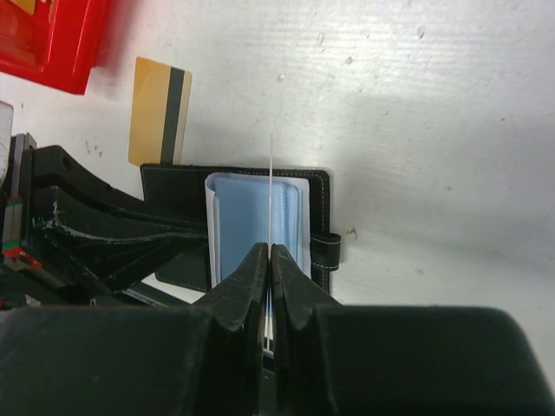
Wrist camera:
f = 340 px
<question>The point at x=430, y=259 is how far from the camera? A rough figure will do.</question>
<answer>The point at x=430, y=259 sits about 0.20 m away.</answer>
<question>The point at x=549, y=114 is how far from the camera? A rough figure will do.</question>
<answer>The point at x=549, y=114 sits about 0.16 m away.</answer>
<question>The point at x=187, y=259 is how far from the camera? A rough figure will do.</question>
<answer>The point at x=187, y=259 sits about 0.28 m away.</answer>
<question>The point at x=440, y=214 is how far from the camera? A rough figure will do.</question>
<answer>The point at x=440, y=214 sits about 0.19 m away.</answer>
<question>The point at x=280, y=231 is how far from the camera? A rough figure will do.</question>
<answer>The point at x=280, y=231 sits about 0.21 m away.</answer>
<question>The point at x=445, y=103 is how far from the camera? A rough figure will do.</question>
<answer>The point at x=445, y=103 sits about 0.17 m away.</answer>
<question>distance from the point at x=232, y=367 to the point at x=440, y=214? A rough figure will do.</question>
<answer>My estimate is 0.17 m.</answer>
